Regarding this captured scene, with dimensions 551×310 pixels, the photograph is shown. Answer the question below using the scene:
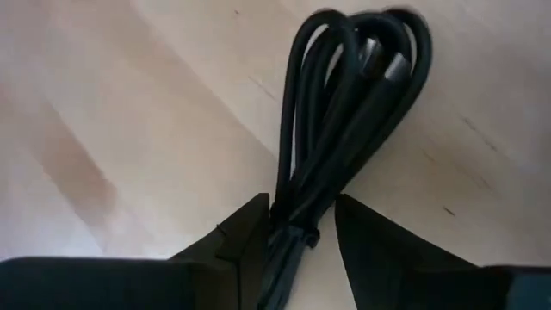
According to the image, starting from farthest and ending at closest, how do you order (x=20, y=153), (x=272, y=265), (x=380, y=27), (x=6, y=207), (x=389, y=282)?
1. (x=6, y=207)
2. (x=20, y=153)
3. (x=272, y=265)
4. (x=380, y=27)
5. (x=389, y=282)

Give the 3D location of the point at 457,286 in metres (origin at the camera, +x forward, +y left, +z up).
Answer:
(0.043, -0.028, -0.020)

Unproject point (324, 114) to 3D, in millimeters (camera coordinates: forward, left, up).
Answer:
(101, -17, 15)

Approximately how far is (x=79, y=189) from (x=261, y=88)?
15.4cm

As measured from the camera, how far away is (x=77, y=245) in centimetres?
20.2

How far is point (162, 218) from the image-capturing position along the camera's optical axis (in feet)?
0.518

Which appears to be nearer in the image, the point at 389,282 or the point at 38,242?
the point at 389,282

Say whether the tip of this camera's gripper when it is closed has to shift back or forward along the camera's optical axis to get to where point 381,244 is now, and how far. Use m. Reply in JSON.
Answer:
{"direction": "back", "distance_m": 0.042}

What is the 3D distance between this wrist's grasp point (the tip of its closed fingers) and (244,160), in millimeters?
35

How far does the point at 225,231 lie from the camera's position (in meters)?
0.072

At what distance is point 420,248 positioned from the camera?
0.208 feet

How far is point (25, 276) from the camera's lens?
3.5 cm

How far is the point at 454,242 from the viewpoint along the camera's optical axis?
98mm

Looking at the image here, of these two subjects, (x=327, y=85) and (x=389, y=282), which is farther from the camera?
(x=327, y=85)

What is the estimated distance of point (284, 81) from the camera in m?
0.112

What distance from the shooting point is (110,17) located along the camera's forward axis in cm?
14.3

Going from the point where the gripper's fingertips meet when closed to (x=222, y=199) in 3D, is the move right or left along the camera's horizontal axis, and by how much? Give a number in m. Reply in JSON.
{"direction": "left", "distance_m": 0.037}

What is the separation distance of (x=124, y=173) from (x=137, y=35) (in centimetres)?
7.8

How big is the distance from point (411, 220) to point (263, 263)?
5.6 cm

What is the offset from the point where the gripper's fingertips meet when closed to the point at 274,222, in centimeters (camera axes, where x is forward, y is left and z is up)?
(0.2, 1.2, -0.7)

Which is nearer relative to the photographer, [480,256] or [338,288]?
[480,256]

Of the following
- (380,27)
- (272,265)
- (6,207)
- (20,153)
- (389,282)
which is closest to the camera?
(389,282)

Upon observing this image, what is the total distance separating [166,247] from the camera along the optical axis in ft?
0.530

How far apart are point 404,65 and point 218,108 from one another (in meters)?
0.079

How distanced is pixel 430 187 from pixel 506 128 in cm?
2.9

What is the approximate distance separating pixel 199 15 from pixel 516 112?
123 mm

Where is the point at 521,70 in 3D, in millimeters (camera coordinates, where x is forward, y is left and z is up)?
(81, -72, 26)
